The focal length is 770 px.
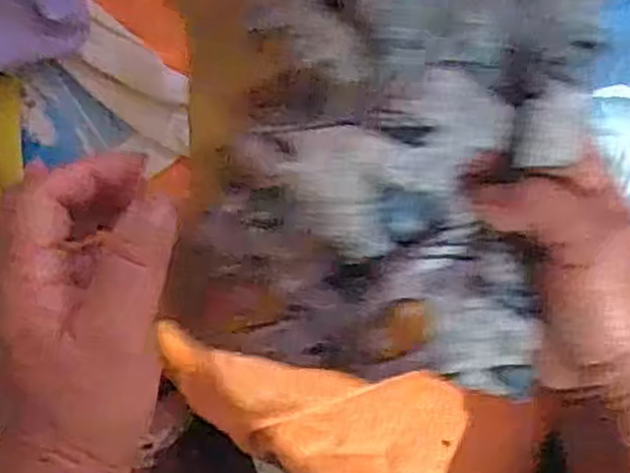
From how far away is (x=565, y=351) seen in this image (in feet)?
0.969

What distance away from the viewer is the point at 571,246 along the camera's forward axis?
276 mm

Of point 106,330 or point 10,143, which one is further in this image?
point 10,143

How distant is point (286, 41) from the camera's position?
0.317 meters

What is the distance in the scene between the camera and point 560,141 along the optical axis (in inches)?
11.52

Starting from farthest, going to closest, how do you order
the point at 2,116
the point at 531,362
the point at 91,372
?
1. the point at 2,116
2. the point at 531,362
3. the point at 91,372

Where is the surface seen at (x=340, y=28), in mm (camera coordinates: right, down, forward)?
(10, -82, 302)

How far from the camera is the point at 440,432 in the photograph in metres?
0.553

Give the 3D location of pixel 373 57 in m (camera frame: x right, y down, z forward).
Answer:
(0.023, -0.069, 0.292)

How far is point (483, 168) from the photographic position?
298mm

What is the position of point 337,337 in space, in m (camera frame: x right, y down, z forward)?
(0.010, 0.040, 0.311)

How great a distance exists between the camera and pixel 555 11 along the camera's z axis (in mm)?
270

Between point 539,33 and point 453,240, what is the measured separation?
8.7 cm

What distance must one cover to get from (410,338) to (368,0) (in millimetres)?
131

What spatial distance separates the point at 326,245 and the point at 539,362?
9.8 centimetres

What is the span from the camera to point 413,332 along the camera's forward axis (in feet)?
0.973

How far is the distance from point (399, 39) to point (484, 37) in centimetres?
3.2

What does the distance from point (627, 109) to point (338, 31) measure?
0.273 metres

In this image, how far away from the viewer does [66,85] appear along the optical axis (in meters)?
0.525

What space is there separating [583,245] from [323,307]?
10.6cm

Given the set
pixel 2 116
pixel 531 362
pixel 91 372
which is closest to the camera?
pixel 91 372

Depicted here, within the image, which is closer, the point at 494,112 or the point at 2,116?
the point at 494,112

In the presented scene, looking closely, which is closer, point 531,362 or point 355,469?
point 531,362
